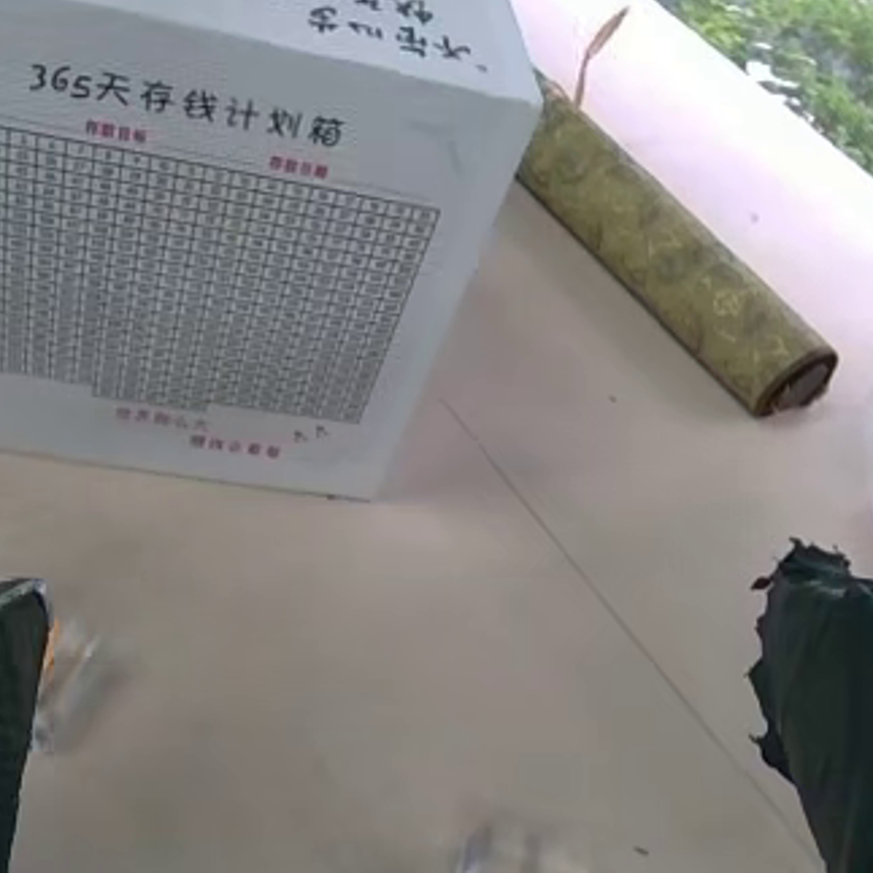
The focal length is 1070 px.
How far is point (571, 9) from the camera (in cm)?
57.1
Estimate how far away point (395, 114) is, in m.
0.255
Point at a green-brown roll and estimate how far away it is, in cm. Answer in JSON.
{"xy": [666, 252], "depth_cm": 41.4}
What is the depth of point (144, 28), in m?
0.240
